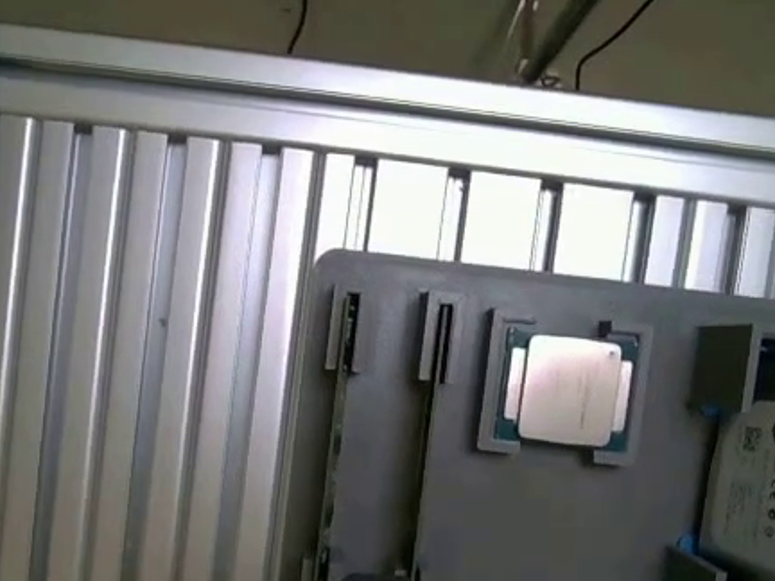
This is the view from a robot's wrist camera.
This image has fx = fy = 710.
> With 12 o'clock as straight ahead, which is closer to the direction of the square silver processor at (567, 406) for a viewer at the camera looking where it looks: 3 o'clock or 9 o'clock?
3 o'clock
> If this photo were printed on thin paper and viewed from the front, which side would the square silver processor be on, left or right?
right
